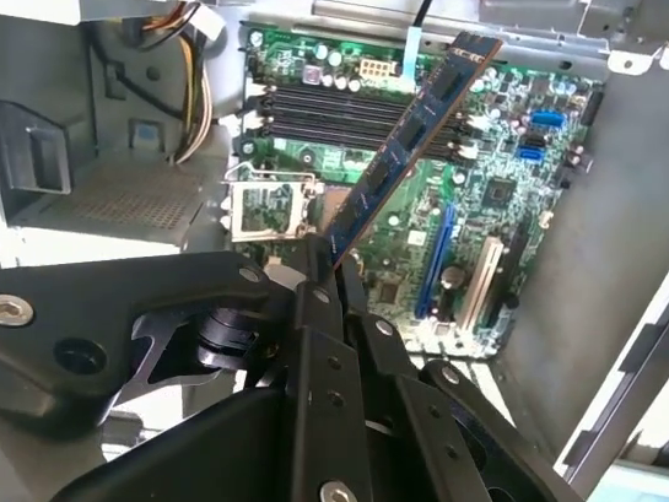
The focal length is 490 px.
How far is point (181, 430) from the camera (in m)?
0.07
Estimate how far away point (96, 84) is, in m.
0.34
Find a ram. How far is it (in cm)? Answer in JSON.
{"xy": [406, 140], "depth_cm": 13.8}
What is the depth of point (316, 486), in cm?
6.3
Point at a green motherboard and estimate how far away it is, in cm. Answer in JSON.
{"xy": [506, 196], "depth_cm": 36.8}
